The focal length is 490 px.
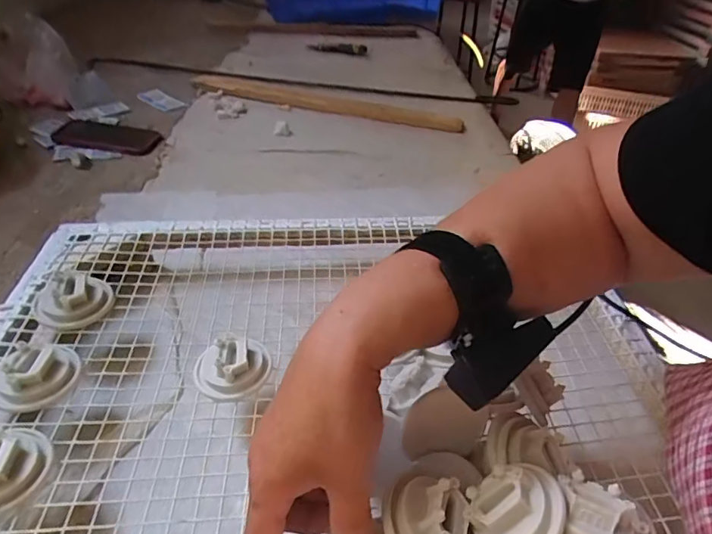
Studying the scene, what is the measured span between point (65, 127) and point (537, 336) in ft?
2.961

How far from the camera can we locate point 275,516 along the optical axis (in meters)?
0.265

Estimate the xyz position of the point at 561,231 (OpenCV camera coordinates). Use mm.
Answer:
(128, -22, 296)

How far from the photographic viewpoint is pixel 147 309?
1.618ft

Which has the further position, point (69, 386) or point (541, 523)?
point (69, 386)

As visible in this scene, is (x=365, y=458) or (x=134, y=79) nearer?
(x=365, y=458)

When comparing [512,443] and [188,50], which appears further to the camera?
[188,50]

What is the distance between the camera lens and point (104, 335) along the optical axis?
467 millimetres

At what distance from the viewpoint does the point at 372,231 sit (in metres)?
0.589

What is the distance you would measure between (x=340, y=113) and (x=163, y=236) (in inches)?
21.90

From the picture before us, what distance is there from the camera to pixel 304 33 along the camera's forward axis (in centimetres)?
140.8

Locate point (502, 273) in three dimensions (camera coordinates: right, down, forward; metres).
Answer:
(0.085, 0.004, 0.278)

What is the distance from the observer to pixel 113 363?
1.458 feet

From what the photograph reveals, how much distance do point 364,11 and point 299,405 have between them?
1.578m

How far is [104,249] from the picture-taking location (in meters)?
0.551

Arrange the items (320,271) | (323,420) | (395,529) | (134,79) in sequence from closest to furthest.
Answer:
1. (323,420)
2. (395,529)
3. (320,271)
4. (134,79)

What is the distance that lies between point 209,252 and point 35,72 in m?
0.685

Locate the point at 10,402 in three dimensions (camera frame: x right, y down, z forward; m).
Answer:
(-0.264, 0.104, 0.397)

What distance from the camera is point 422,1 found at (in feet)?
5.435

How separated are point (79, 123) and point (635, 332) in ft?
3.051

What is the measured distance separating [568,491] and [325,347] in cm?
17.6

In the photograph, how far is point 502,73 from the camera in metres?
2.662

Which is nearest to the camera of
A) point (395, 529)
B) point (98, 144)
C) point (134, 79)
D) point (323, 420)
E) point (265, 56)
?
point (323, 420)
